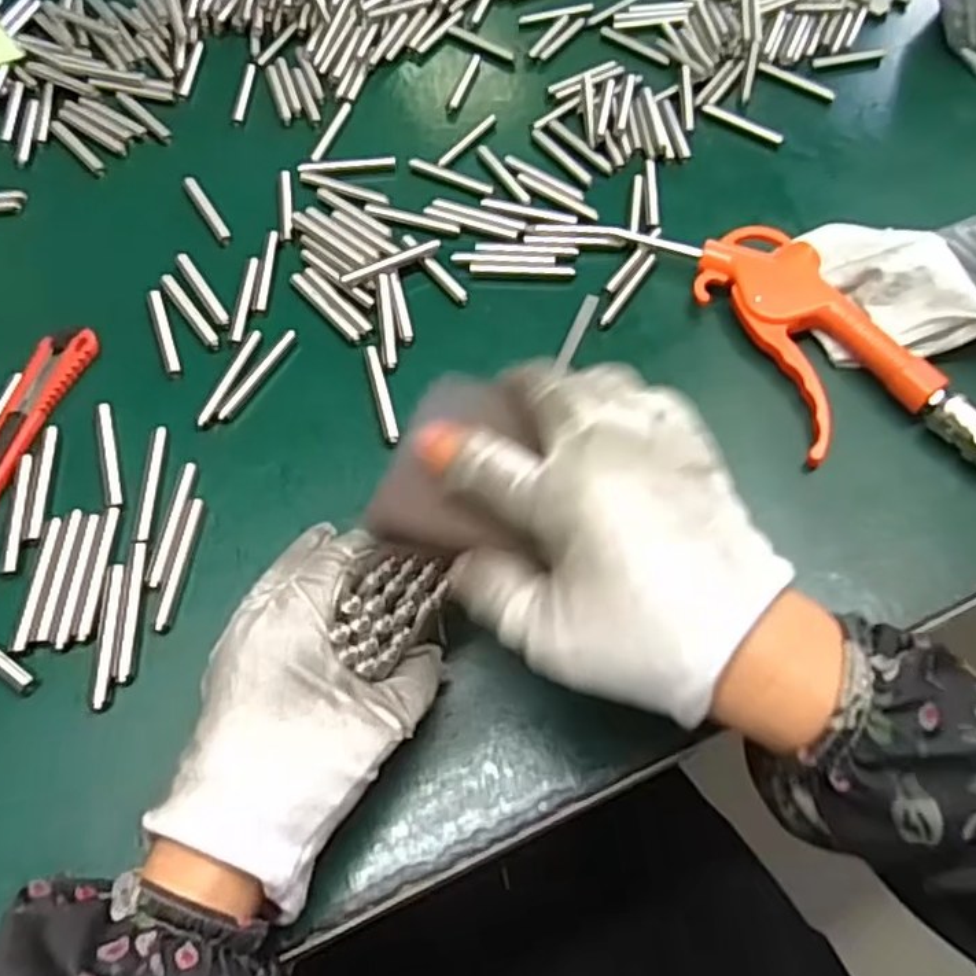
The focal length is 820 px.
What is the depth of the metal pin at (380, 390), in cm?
40.9
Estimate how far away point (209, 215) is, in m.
0.476
